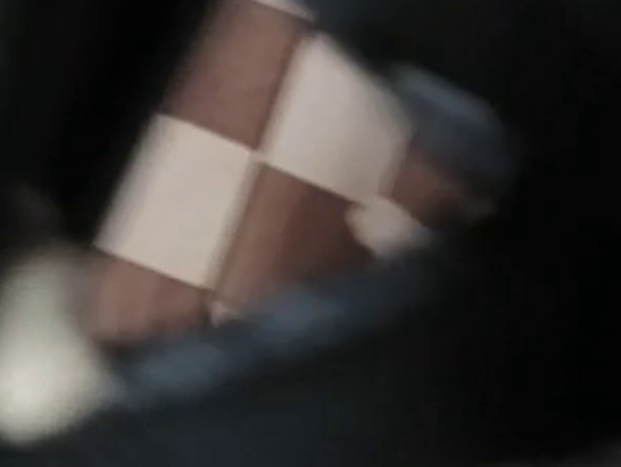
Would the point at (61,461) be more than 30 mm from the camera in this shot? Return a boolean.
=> True
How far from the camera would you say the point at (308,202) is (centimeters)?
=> About 22.4 cm
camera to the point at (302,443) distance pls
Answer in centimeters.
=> About 6.5 cm
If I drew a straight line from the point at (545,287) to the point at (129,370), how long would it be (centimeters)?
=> About 4.8 cm
